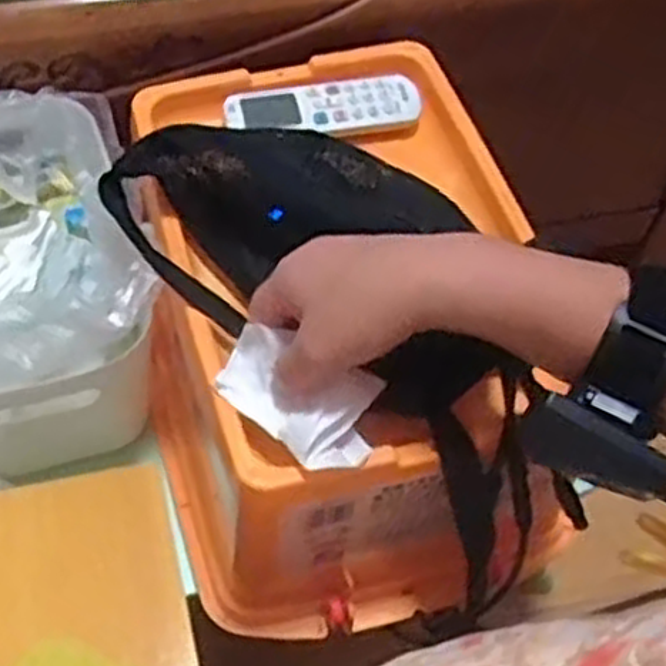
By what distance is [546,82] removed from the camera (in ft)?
2.963

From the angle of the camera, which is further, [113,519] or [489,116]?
[489,116]

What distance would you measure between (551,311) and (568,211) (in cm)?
63.4

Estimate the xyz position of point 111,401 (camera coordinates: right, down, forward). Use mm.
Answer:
(-160, 49, 699)

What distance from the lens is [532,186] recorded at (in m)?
1.043

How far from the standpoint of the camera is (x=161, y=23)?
29.32 inches

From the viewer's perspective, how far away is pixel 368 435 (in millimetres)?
561

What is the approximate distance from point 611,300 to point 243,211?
0.250 m

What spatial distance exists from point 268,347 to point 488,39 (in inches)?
17.14

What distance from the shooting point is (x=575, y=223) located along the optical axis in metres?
1.091

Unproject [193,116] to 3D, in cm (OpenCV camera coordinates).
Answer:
(-10.3, -16.0, 71.3)

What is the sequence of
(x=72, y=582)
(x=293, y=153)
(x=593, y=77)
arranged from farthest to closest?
1. (x=593, y=77)
2. (x=293, y=153)
3. (x=72, y=582)

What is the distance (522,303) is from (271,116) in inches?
12.38

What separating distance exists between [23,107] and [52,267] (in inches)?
5.37

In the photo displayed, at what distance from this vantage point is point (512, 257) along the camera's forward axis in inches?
18.96

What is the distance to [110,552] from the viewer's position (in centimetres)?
50.2

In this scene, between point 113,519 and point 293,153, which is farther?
point 293,153

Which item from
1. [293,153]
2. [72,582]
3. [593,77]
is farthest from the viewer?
[593,77]

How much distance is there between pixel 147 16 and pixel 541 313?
437mm

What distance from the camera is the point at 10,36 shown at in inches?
28.65

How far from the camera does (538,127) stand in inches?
37.84

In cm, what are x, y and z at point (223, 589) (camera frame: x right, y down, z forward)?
(-7.7, 17.7, 67.7)
